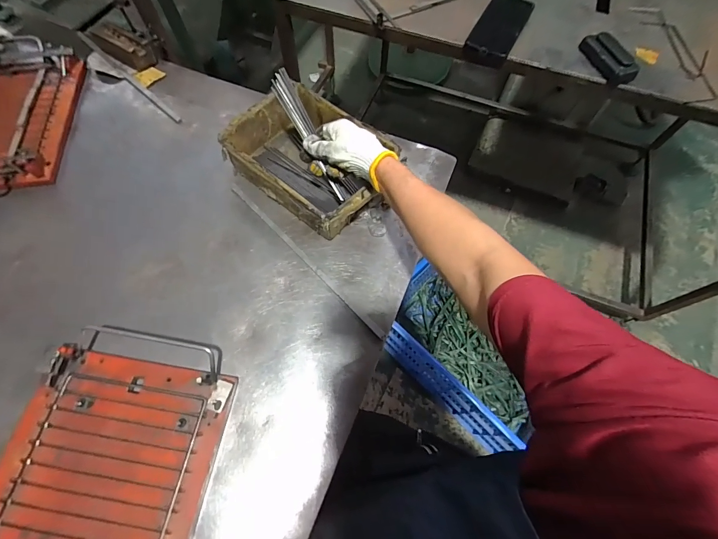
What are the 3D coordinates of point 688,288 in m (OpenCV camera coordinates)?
(1.147, 0.065, 1.192)

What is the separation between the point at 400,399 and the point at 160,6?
1.64 m

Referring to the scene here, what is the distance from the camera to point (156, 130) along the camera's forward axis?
0.63 m

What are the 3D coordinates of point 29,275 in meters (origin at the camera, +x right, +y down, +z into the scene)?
(-0.496, 0.009, 0.516)

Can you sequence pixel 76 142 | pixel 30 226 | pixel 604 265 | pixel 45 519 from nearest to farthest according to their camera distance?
pixel 45 519 < pixel 30 226 < pixel 76 142 < pixel 604 265

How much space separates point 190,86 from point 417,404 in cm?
104.1

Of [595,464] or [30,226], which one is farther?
[30,226]

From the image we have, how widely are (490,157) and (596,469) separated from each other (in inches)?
54.40

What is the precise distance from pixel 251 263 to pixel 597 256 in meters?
1.28

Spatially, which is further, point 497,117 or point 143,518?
point 497,117

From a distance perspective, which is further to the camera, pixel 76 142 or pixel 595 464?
pixel 76 142

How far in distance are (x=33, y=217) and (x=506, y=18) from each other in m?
0.87

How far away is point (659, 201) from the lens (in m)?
1.39

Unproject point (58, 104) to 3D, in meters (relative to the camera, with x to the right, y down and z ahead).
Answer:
(-0.555, -0.305, 0.632)

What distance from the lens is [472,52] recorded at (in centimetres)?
59.1

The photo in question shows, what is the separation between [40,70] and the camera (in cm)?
65.1

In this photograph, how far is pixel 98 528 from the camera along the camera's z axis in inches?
15.10

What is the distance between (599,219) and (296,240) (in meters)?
1.38

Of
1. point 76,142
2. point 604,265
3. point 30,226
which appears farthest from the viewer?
point 604,265

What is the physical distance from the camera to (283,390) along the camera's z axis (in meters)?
0.46

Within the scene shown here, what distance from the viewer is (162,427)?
0.43m

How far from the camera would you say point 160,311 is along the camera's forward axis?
49.0 centimetres

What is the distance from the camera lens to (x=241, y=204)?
22.03 inches
